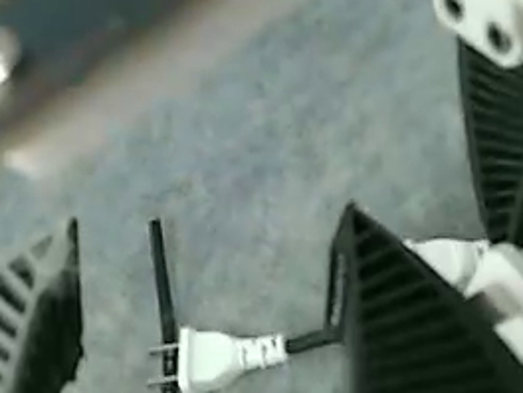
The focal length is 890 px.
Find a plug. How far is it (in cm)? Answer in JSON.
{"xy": [212, 358], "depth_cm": 31.4}
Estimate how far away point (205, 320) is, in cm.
33.3
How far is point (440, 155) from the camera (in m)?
0.324
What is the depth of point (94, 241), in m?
0.393
